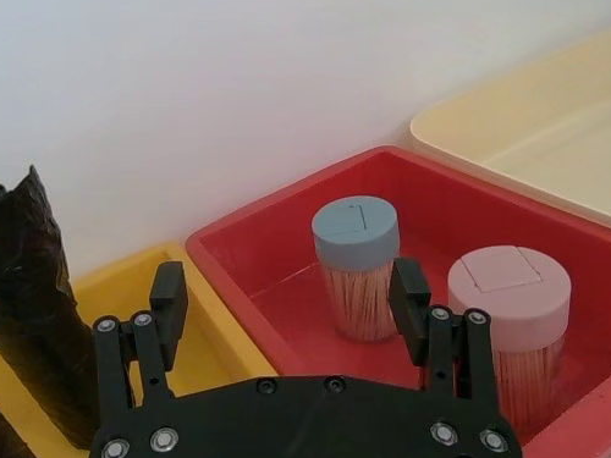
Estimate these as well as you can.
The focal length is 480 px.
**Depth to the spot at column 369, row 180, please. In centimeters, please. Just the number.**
40.2

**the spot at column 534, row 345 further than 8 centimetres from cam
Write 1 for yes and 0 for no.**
1

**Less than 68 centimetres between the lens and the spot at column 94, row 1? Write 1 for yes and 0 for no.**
1

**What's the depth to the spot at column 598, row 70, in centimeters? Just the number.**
53.0

